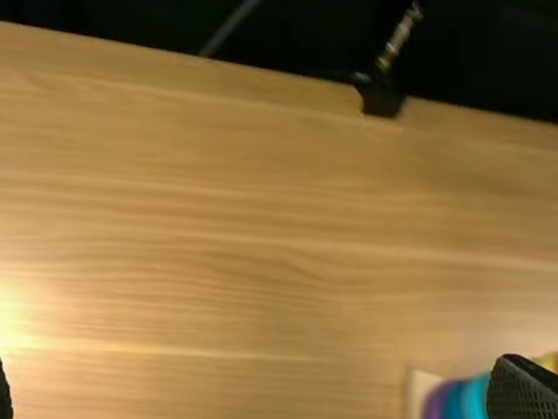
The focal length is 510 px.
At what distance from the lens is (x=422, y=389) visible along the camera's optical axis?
407 mm

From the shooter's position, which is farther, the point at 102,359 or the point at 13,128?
the point at 13,128

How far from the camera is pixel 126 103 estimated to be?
1.684 feet

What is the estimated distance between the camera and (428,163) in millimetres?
605

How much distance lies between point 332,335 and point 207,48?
19.04 inches

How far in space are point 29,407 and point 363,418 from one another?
9.67 inches

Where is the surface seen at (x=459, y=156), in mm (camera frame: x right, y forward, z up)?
(217, 629, 63)

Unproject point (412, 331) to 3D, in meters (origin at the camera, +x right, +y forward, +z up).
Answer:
(0.119, 0.461, -0.109)

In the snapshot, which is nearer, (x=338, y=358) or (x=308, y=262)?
(x=338, y=358)

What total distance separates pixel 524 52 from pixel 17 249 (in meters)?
0.72

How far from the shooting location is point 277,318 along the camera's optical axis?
16.81 inches

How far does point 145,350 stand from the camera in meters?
0.38

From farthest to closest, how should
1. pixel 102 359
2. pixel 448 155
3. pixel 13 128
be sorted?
pixel 448 155 > pixel 13 128 > pixel 102 359

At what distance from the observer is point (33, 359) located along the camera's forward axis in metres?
0.35

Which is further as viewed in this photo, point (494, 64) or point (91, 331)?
point (494, 64)

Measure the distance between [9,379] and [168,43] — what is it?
0.54m

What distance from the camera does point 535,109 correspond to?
84.7 centimetres

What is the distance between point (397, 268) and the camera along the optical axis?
19.59 inches

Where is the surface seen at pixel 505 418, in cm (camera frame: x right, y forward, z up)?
(3.4, 7.9, -3.2)

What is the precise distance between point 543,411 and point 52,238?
0.40 meters

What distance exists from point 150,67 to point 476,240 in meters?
0.40

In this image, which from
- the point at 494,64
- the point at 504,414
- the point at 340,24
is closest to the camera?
the point at 504,414

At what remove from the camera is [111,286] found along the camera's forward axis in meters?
0.40
